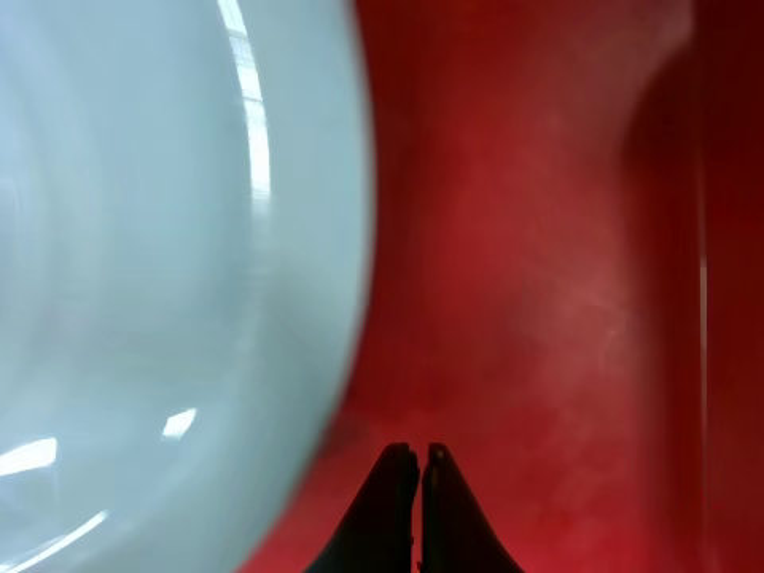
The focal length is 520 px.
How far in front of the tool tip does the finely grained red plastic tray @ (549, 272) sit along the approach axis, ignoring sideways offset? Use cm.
It's 2.6 cm.
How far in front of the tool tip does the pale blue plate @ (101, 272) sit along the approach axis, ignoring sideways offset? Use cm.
It's 1.2 cm.
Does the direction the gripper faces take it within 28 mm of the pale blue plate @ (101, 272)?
No
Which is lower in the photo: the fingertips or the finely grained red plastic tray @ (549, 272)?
The fingertips are lower in the photo.
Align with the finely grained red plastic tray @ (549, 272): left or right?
Right.
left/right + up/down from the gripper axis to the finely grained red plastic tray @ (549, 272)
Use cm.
Shift 2.7 cm right and 2.8 cm up.
